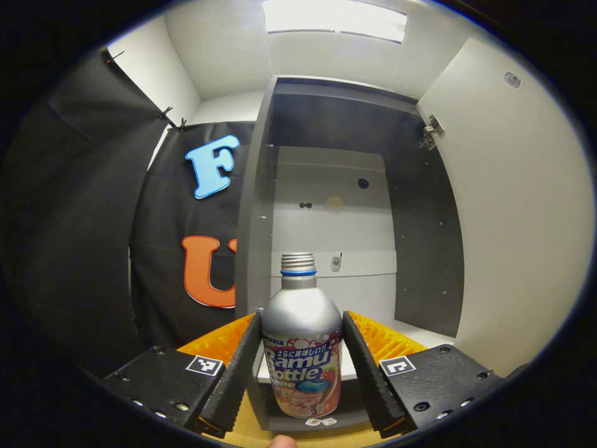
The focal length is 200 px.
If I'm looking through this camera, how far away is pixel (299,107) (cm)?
Looks like 36.6 cm.

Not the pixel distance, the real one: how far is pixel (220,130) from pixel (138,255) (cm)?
Roughly 77.3 cm in a straight line.

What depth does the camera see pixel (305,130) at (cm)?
47.2 cm from the camera.

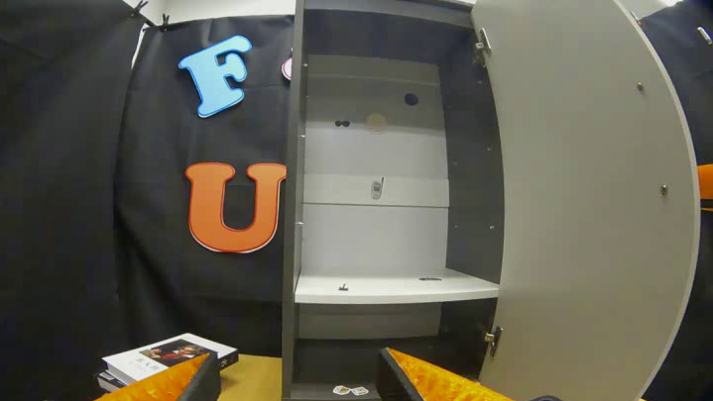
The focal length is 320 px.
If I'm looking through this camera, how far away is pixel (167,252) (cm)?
Looks like 81.3 cm.

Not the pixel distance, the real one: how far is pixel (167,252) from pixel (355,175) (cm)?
Roughly 61.6 cm in a straight line.

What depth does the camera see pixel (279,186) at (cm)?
87.7 cm from the camera.

